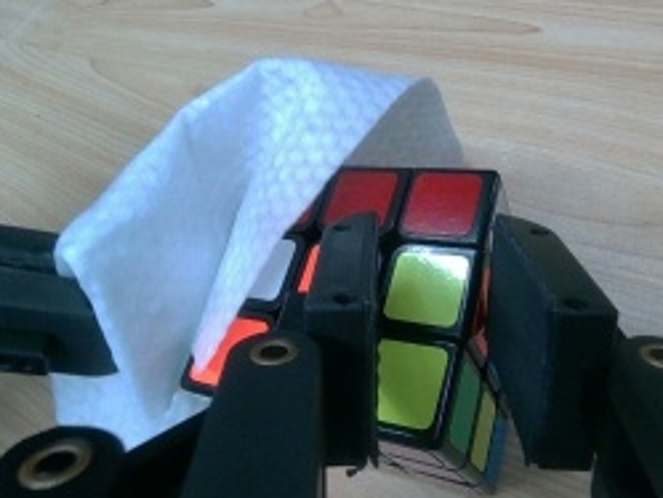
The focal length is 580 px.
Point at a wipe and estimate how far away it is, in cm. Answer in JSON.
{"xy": [163, 251], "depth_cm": 11.6}
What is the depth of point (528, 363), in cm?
7.8
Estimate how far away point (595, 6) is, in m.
0.21
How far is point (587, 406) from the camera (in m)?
0.07
